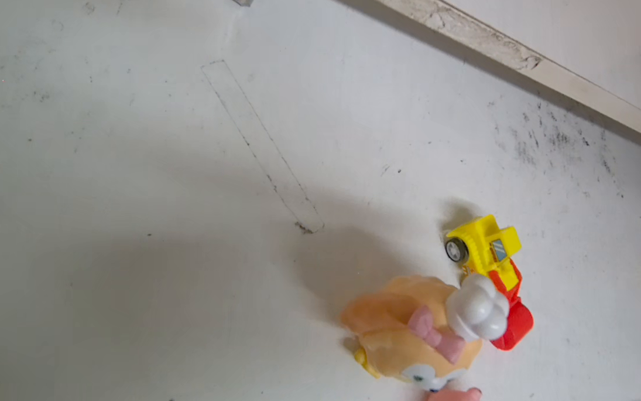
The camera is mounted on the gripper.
[request] Which object lies further away from the lens, the orange animal near column 410, row 339 or the point at column 297, row 189? Reply in plain English.
[reply] Depth comparison of the orange animal near column 410, row 339 and the point at column 297, row 189: the farther is the point at column 297, row 189.
[request] how much behind the point at column 351, row 259 is the point at column 475, row 166
Round it. Reply in plain English.
[reply] The depth of the point at column 475, row 166 exceeds that of the point at column 351, row 259 by 5 centimeters.
[request] Give me the range from the camera to the point at column 364, row 24. Round it. Reply in plain English.
[reply] The distance between the camera and the point at column 364, row 24 comes out to 24 centimeters.
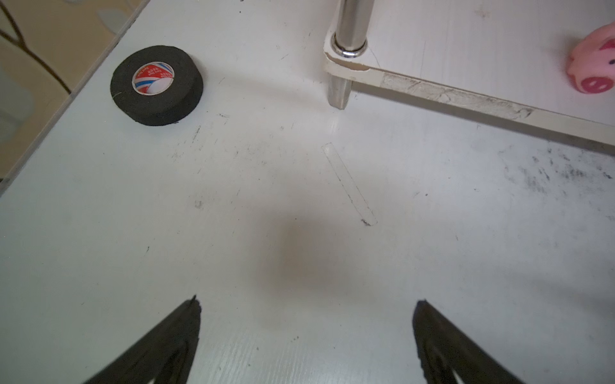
[request] Give me the range from the camera to the point at column 467, row 255. Round it. Reply in plain English.
[reply] The distance between the camera and the point at column 467, row 255 comes out to 19 centimeters.
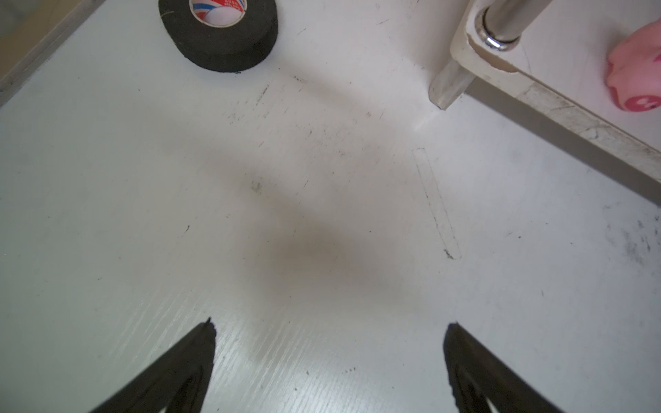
[request] Give me the range from the camera to the black tape roll near column 217, row 36. Round it. Reply in plain English.
[reply] The distance between the camera and the black tape roll near column 217, row 36 comes out to 18 centimeters.
